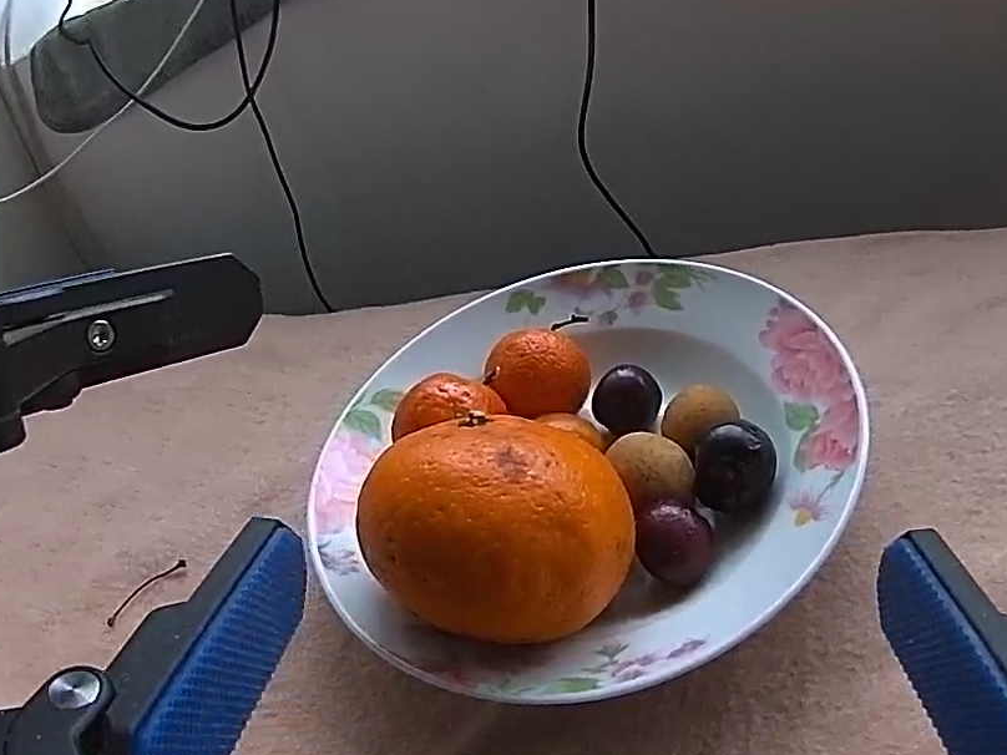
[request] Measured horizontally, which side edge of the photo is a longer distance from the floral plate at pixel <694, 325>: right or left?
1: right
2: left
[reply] 2
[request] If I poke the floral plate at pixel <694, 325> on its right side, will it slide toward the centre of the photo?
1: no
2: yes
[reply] 2
